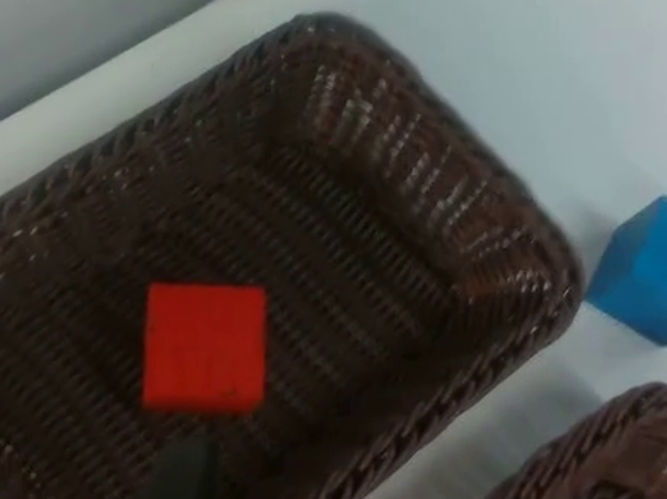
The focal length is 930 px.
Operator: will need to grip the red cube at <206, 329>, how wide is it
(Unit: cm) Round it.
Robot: It's about 5cm across.
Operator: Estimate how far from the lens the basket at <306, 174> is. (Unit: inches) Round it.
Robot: Around 19in.
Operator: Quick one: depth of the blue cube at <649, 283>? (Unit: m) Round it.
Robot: About 0.44m.
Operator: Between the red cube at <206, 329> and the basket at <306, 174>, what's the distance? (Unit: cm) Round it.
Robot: The distance is about 13cm.
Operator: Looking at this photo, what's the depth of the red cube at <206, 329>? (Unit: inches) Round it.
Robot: I'd say 15in.
